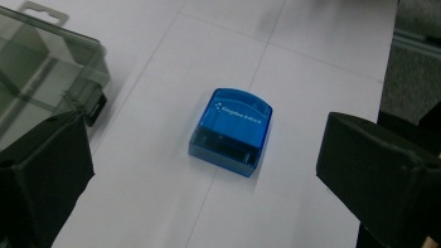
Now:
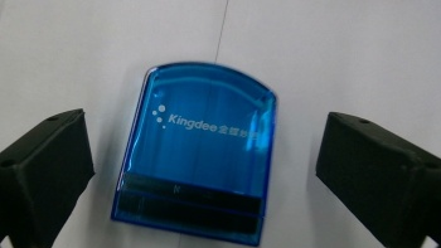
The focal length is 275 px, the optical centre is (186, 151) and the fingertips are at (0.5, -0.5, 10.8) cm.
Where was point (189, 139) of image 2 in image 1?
[231, 118]
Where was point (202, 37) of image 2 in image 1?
[241, 85]
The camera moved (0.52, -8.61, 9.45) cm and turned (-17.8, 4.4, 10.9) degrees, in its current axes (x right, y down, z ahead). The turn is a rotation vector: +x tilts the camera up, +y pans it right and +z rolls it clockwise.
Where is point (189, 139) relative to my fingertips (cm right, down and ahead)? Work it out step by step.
In image 1: (231, 118)
Lens distortion: small
Without the rotation = (231, 118) rotated by (17.8, -4.4, -10.9) degrees = (196, 19)
Shift in y = 19 - 139 = -120 px
Pixels from centre = 19 - 151 = -132 px
Depth = (focal length * move down - pixels from centre * move ahead) / shift = (275 * (-8.61) - (-132) * 9.45) / (-120) = (-2367.75 - (-1247.4)) / (-120) = -1120.35 / (-120) = 9.3 cm
Right of the camera = (x - centre x) * depth / focal length = (189 - 186) * 9.3 / 275 = 0.1 cm
Down from the camera = (y - centre y) * depth / focal length = (139 - 151) * 9.3 / 275 = -0.4 cm
Offset = (right, down, depth) - fingertips = (0.1, -0.4, 9.3) - (0.5, -0.5, 10.8) = (-0.4, 0.1, -1.5) cm
Between the fingers? yes
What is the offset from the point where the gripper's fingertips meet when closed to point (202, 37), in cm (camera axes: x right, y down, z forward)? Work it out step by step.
In image 1: (241, 85)
Lens distortion: small
Without the rotation = (241, 85) rotated by (17.8, -4.4, -10.9) degrees = (201, -23)
Shift in y = -23 - 37 = -60 px
Pixels from centre = -23 - 151 = -174 px
Depth = (focal length * move down - pixels from centre * move ahead) / shift = (275 * (-8.61) - (-174) * 9.45) / (-60) = (-2367.75 - (-1644.3)) / (-60) = -723.45 / (-60) = 12.1 cm
Right of the camera = (x - centre x) * depth / focal length = (202 - 186) * 12.1 / 275 = 0.7 cm
Down from the camera = (y - centre y) * depth / focal length = (37 - 151) * 12.1 / 275 = -5.0 cm
Offset = (right, down, depth) - fingertips = (0.7, -5.0, 12.1) - (0.5, -0.5, 10.8) = (0.2, -4.5, 1.3) cm
Between the fingers? no
